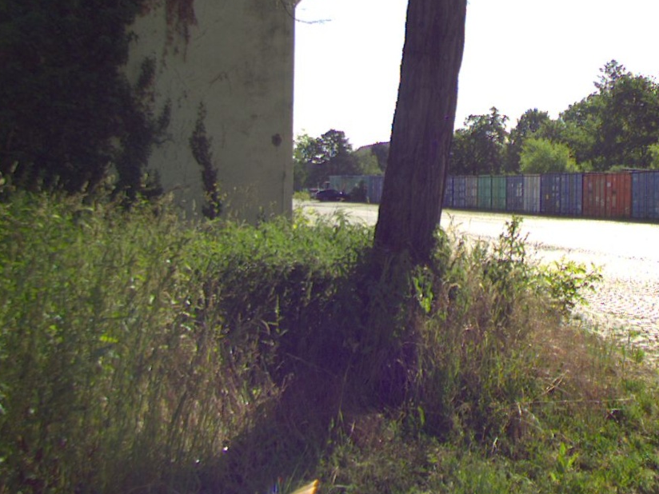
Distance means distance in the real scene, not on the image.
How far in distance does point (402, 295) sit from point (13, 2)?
637cm

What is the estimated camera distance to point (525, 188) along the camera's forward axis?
53.4 m

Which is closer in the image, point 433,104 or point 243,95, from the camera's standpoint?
point 433,104

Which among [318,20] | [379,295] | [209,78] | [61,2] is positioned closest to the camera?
[379,295]

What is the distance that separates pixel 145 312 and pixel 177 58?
5.26 m

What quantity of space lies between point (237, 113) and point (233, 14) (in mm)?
1170

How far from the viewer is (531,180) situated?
173 feet

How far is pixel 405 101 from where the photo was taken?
548 centimetres

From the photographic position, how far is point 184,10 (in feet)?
31.7

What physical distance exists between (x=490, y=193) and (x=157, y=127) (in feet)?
167

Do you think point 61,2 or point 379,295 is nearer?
point 379,295

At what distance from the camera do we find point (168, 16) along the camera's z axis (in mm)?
9600

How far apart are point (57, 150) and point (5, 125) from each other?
60cm

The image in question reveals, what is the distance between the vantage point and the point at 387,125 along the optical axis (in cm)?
570

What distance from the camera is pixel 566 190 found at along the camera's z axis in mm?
48235

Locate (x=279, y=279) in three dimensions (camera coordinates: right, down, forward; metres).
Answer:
(-0.32, 0.20, 5.31)

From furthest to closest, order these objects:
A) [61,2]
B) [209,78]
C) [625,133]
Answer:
[625,133]
[209,78]
[61,2]

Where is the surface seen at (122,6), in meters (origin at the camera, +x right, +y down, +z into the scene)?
(-2.37, -2.68, 9.30)

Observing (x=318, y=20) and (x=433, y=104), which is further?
(x=318, y=20)

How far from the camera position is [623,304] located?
1011cm

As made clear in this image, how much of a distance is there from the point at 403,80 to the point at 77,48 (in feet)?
17.3

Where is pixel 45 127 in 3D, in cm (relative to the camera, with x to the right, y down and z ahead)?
(-321, -132, 934)

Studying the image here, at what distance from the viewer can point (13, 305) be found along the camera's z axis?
3.46m
